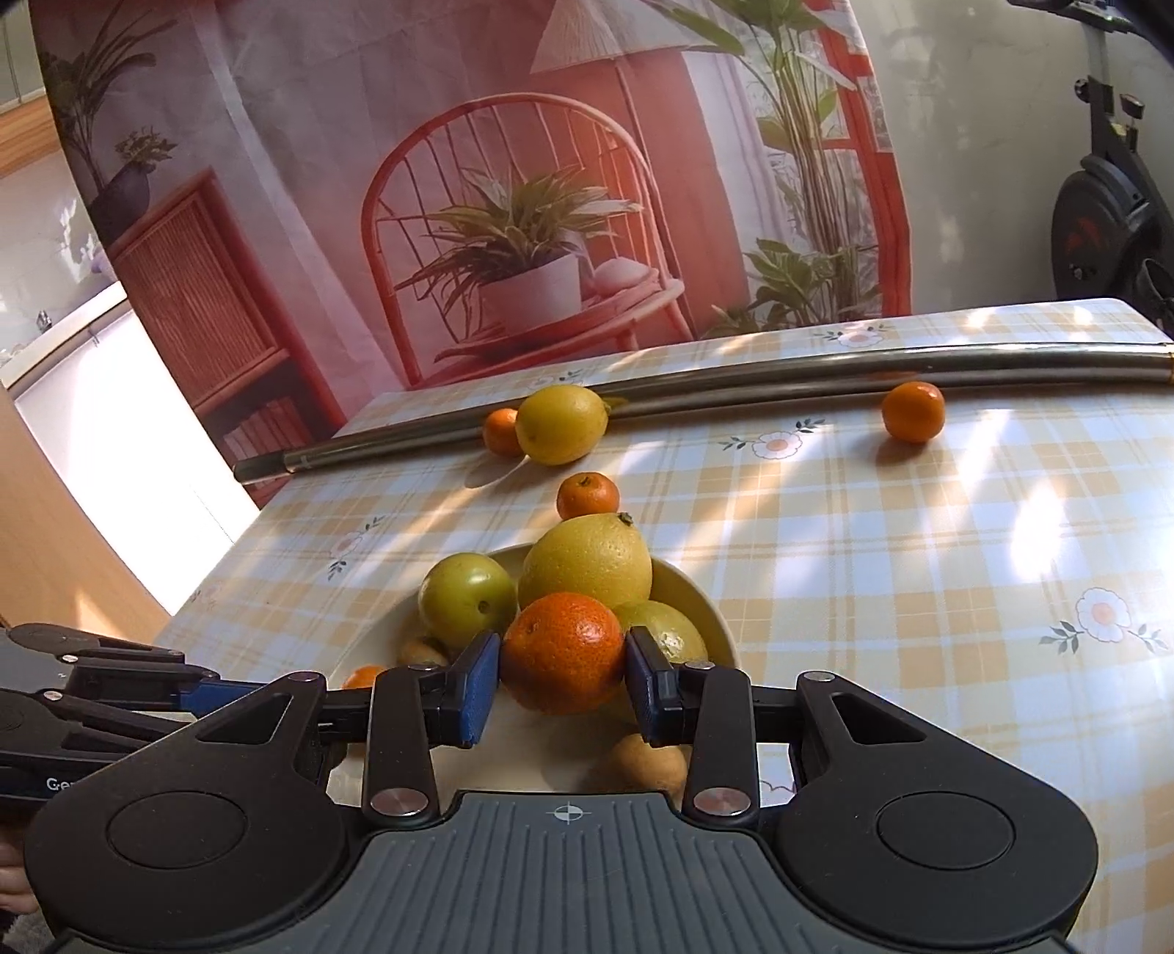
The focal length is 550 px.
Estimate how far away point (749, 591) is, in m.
0.241
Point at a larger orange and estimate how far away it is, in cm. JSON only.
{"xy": [564, 643], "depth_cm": 12.7}
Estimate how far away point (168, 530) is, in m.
1.036
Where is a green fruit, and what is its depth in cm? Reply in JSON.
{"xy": [467, 597], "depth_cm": 23.9}
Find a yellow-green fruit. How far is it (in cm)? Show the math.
Location: (596, 555)
Edge pixels: (524, 561), (650, 559)
Apparent span = sqrt((650 - 524)**2 + (561 - 559)**2) = 126 px
Physical span ~ 5.3 cm
Depth = focal length * physical span / apparent span = 550 * 5.3 / 126 = 23.1 cm
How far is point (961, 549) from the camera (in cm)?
20.4
